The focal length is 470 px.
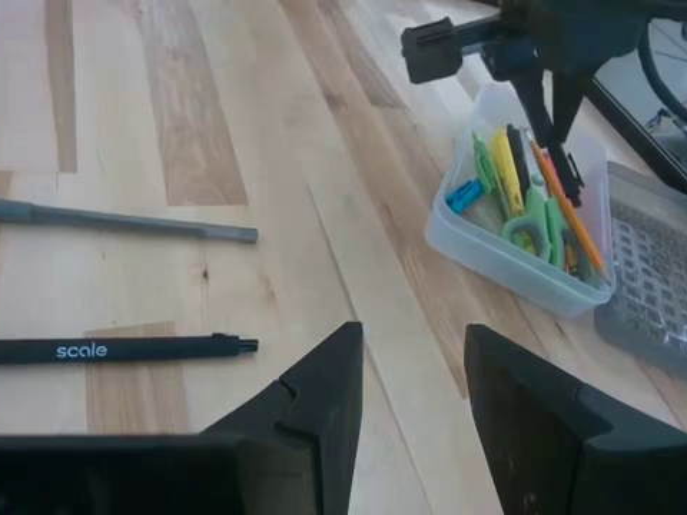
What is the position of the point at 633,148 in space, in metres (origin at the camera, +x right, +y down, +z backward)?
(0.358, -0.135, -0.549)

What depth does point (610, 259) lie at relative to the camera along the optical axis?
0.314 meters

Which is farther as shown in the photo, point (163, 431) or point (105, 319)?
point (105, 319)

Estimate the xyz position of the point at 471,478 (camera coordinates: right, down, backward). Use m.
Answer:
(0.064, 0.110, -0.225)

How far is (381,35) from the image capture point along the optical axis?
1.651 ft

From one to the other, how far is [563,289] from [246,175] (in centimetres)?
21.6

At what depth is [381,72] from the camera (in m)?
0.451

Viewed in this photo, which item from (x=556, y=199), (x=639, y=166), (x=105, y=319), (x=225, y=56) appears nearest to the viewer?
(x=105, y=319)

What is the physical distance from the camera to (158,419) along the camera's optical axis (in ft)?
0.653

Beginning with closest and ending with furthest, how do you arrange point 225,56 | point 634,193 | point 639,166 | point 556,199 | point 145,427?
point 145,427, point 556,199, point 225,56, point 634,193, point 639,166

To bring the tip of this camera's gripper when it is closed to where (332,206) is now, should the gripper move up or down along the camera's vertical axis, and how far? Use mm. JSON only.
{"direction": "up", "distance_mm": 53}

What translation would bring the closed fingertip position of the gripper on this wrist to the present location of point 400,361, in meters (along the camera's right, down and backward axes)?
(0.014, 0.038, -0.146)

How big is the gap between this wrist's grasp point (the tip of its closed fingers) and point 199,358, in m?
0.143

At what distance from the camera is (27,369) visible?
19.6 centimetres

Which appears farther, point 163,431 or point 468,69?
point 468,69

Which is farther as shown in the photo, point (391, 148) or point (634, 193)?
point (634, 193)

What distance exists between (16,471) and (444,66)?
284 mm

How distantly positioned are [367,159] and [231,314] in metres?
0.174

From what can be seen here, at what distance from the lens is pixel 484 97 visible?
1.366 ft

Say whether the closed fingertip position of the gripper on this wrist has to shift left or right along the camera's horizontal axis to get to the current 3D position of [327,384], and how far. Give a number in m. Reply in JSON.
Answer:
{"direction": "left", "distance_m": 0.020}

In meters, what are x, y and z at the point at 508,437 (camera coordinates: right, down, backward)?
(0.029, 0.031, -0.079)

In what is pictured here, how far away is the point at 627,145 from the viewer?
550 mm

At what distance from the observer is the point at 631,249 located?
385mm

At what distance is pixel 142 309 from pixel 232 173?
111 mm

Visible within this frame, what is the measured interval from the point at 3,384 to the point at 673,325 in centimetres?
41.4

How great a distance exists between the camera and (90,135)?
284 millimetres

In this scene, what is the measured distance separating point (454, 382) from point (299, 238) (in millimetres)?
124
